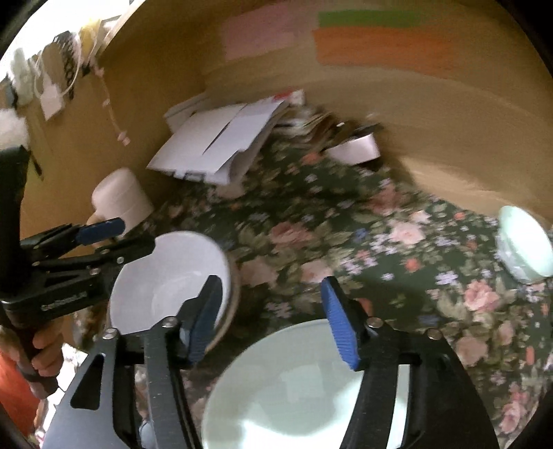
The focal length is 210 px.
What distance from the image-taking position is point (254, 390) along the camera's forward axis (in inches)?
5.79

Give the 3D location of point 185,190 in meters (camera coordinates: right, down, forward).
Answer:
(-0.153, -0.070, 0.359)

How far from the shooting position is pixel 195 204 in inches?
14.47

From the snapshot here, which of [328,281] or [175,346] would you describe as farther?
[328,281]

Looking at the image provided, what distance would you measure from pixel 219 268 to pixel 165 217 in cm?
18.3

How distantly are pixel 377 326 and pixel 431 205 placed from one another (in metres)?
0.306

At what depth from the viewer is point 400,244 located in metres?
0.236

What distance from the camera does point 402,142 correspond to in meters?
0.270

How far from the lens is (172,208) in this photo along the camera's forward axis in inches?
13.42

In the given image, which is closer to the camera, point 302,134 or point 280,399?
point 280,399

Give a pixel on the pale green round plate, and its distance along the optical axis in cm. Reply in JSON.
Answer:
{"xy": [304, 387], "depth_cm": 15.0}

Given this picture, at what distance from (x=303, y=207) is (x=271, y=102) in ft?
0.534

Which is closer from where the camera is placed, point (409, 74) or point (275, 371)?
point (275, 371)

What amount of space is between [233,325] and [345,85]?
359 millimetres

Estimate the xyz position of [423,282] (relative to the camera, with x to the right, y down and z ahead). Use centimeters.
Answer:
(17.5, 6.1, 19.4)

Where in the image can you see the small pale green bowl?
(525, 249)

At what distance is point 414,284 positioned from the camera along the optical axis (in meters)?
0.195

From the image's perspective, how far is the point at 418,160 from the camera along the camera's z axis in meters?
0.271

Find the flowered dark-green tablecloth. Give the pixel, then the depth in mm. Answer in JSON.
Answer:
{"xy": [363, 242], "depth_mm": 251}

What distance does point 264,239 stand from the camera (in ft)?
0.951

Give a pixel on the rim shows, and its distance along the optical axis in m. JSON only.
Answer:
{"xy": [235, 294], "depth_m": 0.182}
